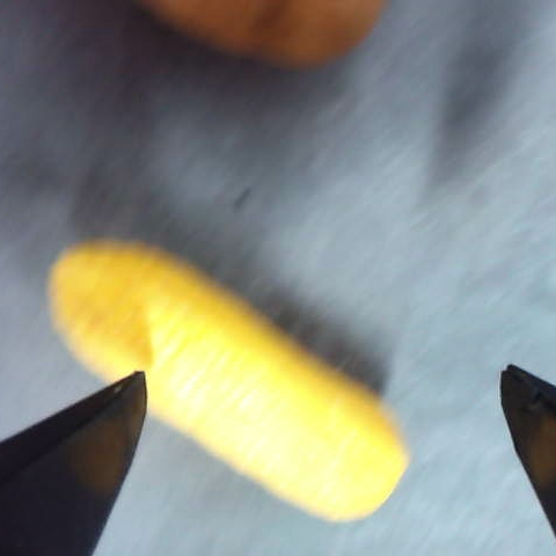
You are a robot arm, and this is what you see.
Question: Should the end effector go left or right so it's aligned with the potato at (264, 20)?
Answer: left

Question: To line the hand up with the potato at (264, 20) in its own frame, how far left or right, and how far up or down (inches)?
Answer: left 0.6, up 3.4

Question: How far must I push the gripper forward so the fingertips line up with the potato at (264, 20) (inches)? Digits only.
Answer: 1.0

